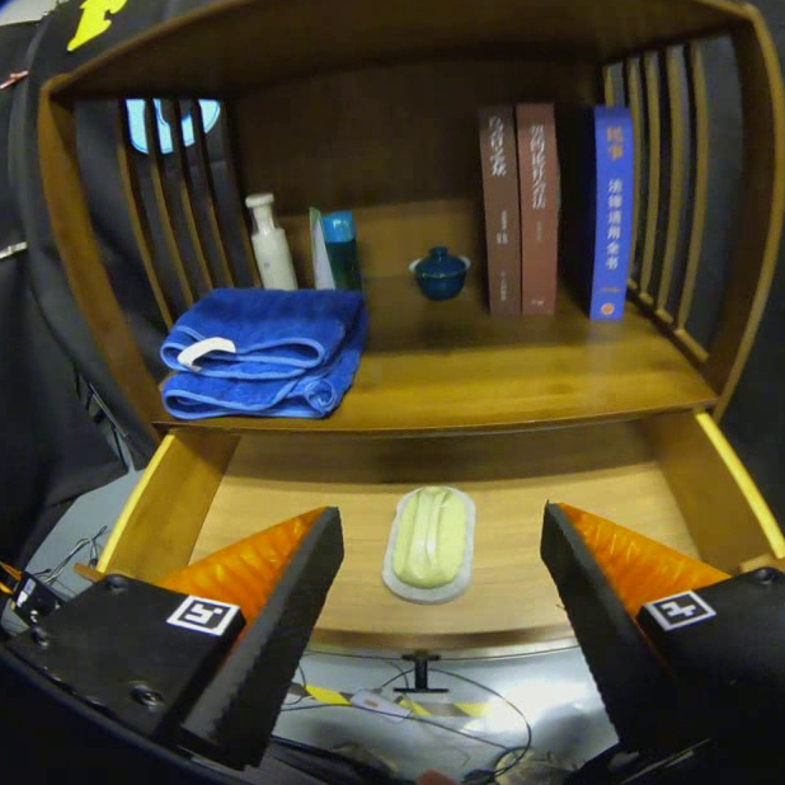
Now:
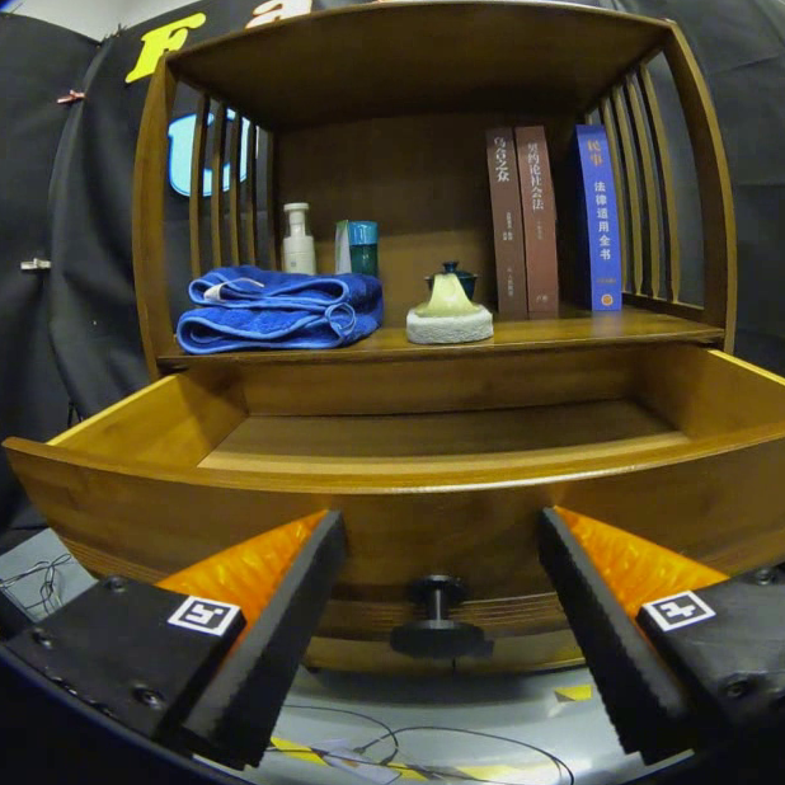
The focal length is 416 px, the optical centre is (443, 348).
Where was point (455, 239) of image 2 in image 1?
[444, 211]
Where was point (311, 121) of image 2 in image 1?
[272, 81]
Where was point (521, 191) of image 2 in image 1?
[520, 186]
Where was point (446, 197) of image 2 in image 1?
[433, 160]
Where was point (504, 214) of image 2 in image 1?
[499, 212]
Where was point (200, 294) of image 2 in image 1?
[173, 359]
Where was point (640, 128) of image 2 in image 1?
[676, 110]
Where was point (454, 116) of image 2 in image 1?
[441, 63]
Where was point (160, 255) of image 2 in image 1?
[121, 323]
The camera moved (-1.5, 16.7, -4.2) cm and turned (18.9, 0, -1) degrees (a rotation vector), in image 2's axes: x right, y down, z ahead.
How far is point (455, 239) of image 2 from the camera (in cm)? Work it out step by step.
Match in image 1: (444, 211)
Lens distortion: too large to triangulate
Depth ≈ 62.8 cm
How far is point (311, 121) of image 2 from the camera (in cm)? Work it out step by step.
Match in image 1: (272, 81)
Lens distortion: too large to triangulate
Depth ≈ 55.5 cm
